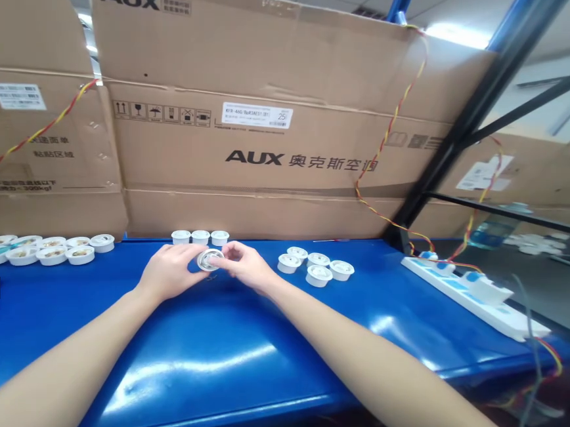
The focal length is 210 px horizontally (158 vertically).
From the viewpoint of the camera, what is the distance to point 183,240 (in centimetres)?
50.2

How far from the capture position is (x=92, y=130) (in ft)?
1.000

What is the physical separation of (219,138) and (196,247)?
0.297 meters

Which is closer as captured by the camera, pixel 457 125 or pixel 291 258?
pixel 291 258

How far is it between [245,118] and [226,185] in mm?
190

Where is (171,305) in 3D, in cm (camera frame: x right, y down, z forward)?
(-19.0, 20.7, 32.5)

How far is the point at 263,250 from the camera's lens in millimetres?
653

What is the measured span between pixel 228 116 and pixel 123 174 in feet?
0.929

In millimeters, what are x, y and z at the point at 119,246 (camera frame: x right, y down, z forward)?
(-413, 112, 443)

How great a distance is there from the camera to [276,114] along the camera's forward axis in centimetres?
42.3

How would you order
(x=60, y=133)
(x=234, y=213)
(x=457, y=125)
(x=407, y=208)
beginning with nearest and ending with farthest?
1. (x=60, y=133)
2. (x=234, y=213)
3. (x=457, y=125)
4. (x=407, y=208)

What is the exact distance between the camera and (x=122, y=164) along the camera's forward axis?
1.228ft

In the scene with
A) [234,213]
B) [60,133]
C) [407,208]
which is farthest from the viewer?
[407,208]

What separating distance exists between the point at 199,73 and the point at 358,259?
74.6 cm

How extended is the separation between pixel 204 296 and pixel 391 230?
25.20 inches

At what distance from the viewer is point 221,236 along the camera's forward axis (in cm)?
53.7

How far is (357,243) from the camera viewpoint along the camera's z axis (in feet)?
2.445

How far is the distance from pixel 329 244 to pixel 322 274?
251 mm

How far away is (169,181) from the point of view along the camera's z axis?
423mm

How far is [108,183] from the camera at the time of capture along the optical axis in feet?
1.195

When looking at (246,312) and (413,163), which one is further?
(413,163)

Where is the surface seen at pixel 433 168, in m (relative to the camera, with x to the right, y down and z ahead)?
(0.375, -0.161, 0.669)

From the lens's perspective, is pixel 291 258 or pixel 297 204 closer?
pixel 291 258
